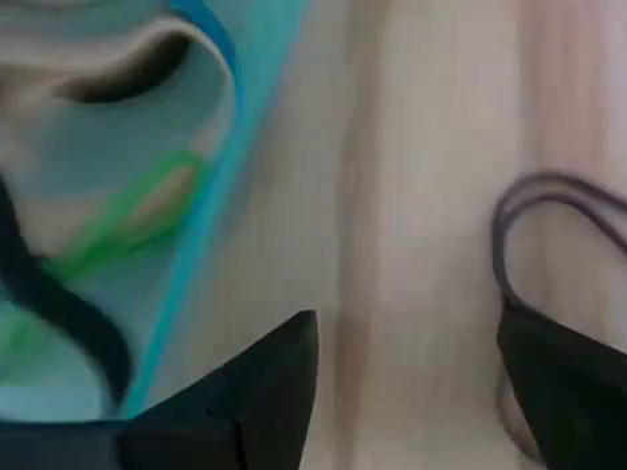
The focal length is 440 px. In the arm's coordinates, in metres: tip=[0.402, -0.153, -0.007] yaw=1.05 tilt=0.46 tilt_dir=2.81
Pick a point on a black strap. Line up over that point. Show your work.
Black strap: at (36, 290)
Spot straight below the gripper: (407, 322)
Gap right in the image ≈ -0.100 m
Gap up in the image ≈ 0.008 m
Image right, in the arm's axes = (cos(yaw), sin(yaw)) = (cos(1.05), sin(1.05)) = (0.498, 0.867)
Image up, in the arm's axes = (-sin(yaw), cos(yaw)) = (-0.867, 0.498)
Move = gap right * image right + gap up * image up = -0.100 * (0.498, 0.867) + 0.008 * (-0.867, 0.498) = (-0.057, -0.083) m
Target = tip + move = (0.402, -0.153) + (-0.057, -0.083) = (0.345, -0.236) m
Length of the move = sqrt((-0.057)^2 + (-0.083)^2) = 0.101 m
Lined up to begin with (within 0.02 m)? 0.101 >= 0.02, so no
